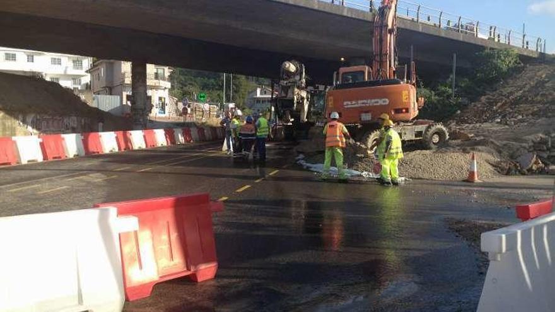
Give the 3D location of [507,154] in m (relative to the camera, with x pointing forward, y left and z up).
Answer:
(16.42, -7.62, 0.04)

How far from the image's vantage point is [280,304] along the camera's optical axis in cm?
471

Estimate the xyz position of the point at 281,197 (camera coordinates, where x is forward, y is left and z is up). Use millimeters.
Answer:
(10758, -89, -903)

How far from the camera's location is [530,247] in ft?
13.0

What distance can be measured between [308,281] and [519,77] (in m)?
37.2

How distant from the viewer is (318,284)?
17.3 feet

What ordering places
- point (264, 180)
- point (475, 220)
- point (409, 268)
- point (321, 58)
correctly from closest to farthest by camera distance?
point (409, 268), point (475, 220), point (264, 180), point (321, 58)

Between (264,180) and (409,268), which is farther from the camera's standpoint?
(264,180)

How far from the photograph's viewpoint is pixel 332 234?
7473 mm

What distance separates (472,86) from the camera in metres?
37.9

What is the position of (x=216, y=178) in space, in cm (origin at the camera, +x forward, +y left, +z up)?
(1376, 171, -63)

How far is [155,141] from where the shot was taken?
2727cm

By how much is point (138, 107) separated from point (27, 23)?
12.6 metres

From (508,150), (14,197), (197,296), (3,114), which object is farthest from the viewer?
(3,114)

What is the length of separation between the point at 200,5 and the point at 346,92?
43.0 ft

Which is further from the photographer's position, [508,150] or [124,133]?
[124,133]

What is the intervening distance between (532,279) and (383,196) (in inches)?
278

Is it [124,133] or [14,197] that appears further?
[124,133]

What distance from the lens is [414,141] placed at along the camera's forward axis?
1781cm

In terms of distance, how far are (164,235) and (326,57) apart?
1273 inches

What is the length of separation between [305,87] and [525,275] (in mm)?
21439

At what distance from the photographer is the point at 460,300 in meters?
4.83

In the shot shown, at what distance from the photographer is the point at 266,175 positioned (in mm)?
14633
